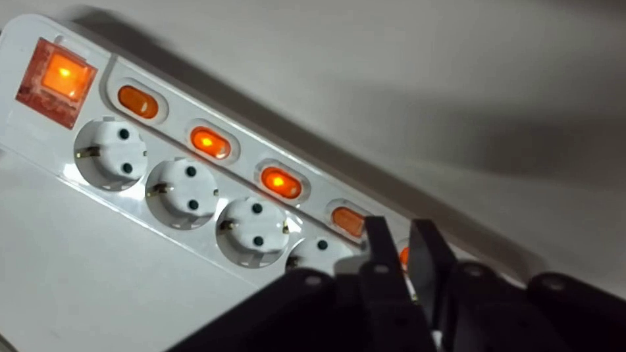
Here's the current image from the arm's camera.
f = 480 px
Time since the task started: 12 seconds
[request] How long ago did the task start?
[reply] 12 seconds ago.
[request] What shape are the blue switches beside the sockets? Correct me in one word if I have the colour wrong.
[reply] Orange.
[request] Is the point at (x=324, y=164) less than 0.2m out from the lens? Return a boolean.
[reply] false
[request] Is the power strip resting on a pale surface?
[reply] Yes, it is resting on a pale surface.
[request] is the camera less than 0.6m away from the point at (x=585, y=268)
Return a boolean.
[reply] true
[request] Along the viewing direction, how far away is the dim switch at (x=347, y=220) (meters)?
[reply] Looks like 0.254m.
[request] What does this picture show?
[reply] A white power strip with round sockets and orange switches, some of them lit, lies on a pale surface with a black gripper in front of part of it.
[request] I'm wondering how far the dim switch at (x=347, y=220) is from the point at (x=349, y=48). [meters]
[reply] It's about 0.096m.
